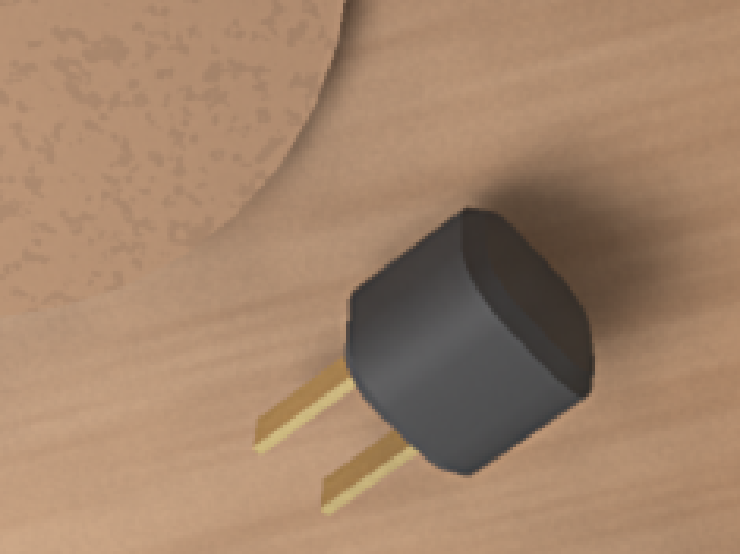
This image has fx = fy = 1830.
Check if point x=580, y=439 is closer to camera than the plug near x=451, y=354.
No.
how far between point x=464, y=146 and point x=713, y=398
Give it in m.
Roughly 0.051 meters.
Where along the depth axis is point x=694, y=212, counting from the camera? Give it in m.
Roughly 0.230 meters.
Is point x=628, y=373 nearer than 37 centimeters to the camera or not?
Yes.
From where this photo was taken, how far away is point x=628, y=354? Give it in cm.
Roughly 24.1 centimeters.
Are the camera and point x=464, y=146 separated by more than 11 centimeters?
Yes.
